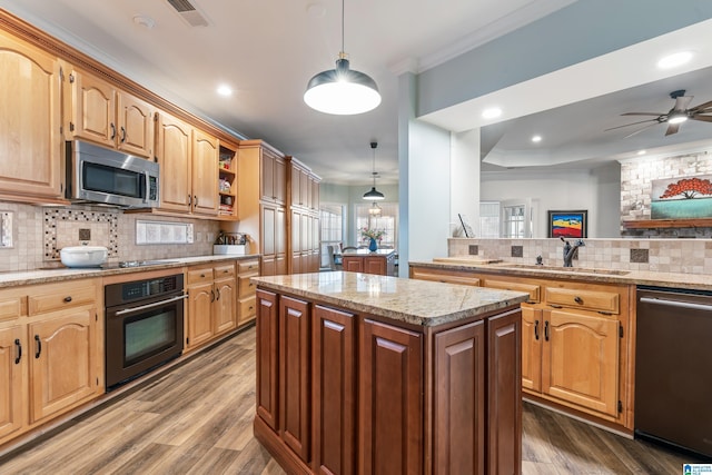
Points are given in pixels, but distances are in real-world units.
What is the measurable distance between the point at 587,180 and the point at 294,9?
2625 millimetres

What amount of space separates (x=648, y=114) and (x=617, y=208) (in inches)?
27.4

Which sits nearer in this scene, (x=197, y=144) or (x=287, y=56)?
(x=287, y=56)

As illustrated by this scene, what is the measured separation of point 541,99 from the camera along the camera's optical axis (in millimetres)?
2604

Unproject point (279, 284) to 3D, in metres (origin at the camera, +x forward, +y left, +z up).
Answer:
(1.69, 0.39, -0.24)

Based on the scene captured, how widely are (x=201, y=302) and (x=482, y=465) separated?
9.47 ft

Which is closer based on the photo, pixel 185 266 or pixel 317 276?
pixel 317 276

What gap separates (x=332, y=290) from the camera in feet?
4.80

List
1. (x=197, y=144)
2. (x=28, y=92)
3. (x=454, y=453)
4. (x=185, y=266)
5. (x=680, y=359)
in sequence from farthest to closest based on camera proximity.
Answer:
(x=197, y=144) → (x=185, y=266) → (x=28, y=92) → (x=680, y=359) → (x=454, y=453)

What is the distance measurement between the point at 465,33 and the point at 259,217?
3.09 metres

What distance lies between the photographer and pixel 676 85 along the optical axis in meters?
2.37

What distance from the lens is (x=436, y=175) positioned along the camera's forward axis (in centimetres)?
321

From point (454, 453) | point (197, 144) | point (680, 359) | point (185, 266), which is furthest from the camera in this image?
point (197, 144)

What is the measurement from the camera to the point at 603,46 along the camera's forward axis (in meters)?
1.97

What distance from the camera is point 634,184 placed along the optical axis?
8.29 feet

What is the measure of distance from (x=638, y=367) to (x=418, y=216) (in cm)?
181

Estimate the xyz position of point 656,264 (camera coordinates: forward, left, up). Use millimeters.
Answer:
(2248, -2041, -181)

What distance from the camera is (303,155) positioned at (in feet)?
20.9

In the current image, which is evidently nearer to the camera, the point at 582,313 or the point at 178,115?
the point at 582,313

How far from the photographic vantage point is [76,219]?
8.79 ft

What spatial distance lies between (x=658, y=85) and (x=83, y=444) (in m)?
4.46

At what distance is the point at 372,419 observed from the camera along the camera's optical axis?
115cm

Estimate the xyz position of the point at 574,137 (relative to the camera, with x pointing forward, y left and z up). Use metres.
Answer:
(2.87, -1.89, 0.87)
